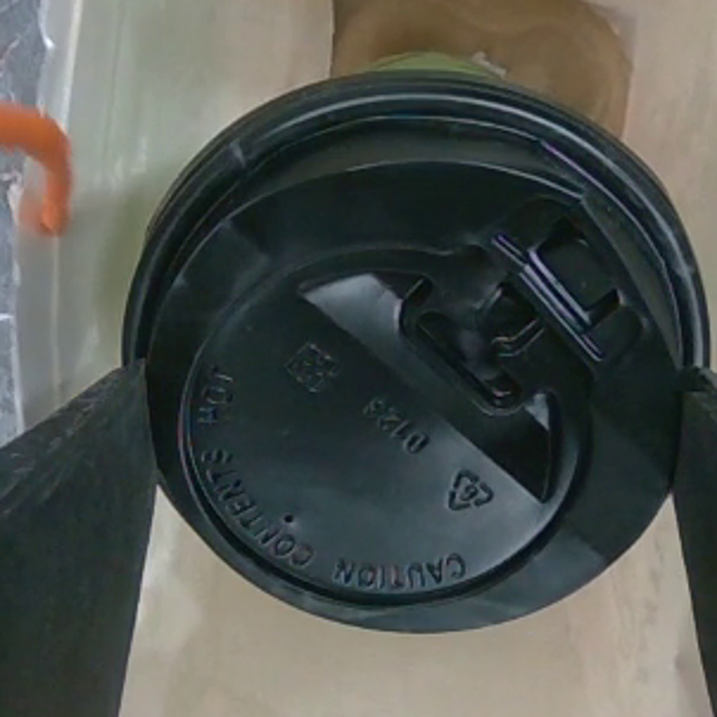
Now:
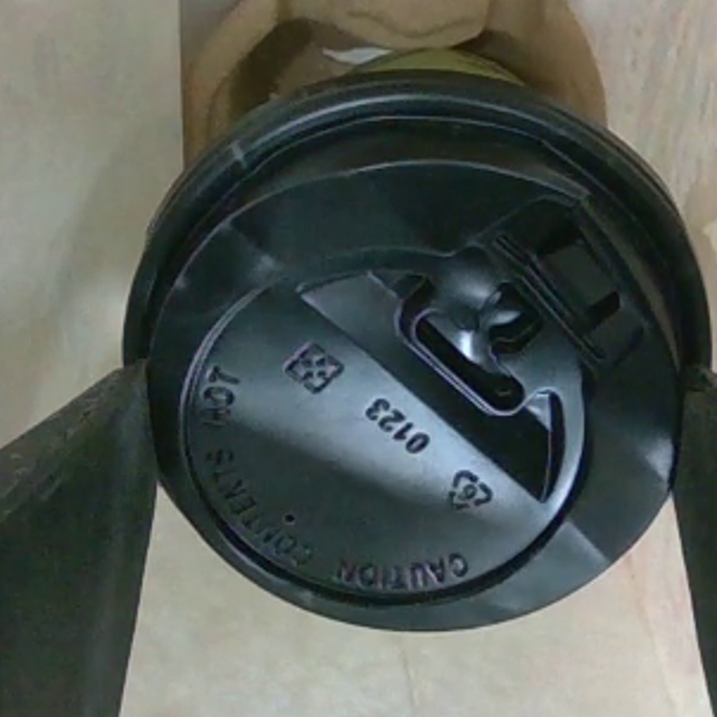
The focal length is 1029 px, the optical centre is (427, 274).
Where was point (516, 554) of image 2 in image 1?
moved
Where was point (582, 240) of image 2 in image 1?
moved
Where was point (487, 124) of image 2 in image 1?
moved
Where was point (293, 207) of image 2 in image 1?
moved
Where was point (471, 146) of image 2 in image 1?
moved
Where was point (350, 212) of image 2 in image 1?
moved
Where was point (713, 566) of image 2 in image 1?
on the gripper
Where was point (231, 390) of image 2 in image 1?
moved
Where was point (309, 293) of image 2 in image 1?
moved
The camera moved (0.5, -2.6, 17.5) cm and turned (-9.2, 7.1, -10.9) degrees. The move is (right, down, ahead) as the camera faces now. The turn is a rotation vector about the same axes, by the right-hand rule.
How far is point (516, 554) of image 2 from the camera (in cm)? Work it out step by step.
Match in image 1: it moved, so can't triangulate
Depth ≈ 14.9 cm
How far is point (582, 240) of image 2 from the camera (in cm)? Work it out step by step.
Match in image 1: it moved, so can't triangulate
Depth ≈ 13.4 cm
